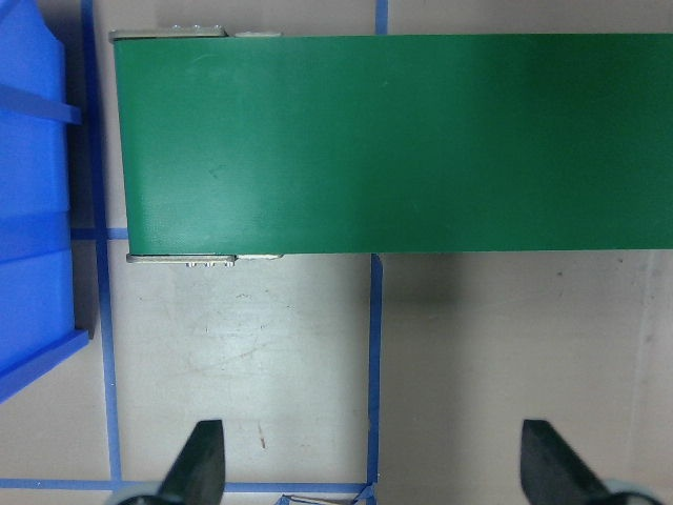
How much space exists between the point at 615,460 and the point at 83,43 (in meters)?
0.60

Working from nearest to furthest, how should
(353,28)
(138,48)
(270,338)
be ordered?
(138,48)
(353,28)
(270,338)

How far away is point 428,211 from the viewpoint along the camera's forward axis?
0.35 meters

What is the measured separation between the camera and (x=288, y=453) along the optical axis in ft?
1.50

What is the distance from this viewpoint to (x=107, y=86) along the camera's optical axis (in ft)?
1.33

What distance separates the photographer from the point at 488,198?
0.35 meters

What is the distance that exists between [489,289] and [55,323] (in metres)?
0.37

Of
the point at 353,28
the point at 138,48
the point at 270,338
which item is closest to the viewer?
the point at 138,48

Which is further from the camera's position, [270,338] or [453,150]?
[270,338]

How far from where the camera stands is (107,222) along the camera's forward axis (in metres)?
0.42

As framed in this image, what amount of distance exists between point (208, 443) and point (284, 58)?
0.28 metres

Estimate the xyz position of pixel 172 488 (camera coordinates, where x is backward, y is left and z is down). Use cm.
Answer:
(-11.0, 3.8, 5.3)

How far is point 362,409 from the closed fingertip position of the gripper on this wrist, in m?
0.30

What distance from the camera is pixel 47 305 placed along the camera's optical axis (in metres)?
0.39

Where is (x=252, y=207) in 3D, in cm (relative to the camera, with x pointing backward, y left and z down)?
(-35.2, 6.2, -3.4)

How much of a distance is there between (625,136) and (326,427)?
34.2 cm

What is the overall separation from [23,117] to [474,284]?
1.224 ft

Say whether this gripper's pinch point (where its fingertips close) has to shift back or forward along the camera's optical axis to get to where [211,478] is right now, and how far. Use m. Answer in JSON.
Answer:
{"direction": "back", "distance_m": 0.028}

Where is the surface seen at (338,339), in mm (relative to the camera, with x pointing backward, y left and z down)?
(-439, 1, 76)

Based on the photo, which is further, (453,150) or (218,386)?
(218,386)

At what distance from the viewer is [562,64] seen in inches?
13.34

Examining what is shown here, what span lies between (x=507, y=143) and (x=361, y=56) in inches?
4.72

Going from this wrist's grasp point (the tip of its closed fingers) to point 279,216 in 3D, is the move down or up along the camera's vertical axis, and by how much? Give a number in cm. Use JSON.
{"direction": "up", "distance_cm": 8.5}

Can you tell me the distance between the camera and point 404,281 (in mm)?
430

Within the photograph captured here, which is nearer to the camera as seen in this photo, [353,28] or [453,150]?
[453,150]

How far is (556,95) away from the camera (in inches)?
13.47

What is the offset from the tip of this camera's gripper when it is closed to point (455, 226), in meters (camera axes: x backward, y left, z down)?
(-0.194, -0.072, -0.078)
